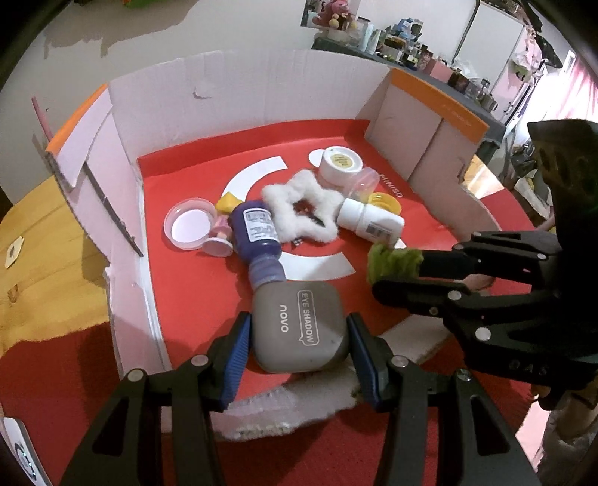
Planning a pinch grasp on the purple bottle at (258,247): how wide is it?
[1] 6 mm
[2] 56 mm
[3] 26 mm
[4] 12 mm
[3]
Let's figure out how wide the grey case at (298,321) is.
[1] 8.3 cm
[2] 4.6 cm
[2]
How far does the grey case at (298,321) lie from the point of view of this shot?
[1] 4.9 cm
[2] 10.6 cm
[2]
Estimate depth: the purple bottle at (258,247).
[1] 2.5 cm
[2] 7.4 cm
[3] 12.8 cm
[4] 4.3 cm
[3]
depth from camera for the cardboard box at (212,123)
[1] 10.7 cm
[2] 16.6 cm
[2]
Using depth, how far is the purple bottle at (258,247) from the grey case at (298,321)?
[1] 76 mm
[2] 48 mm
[2]
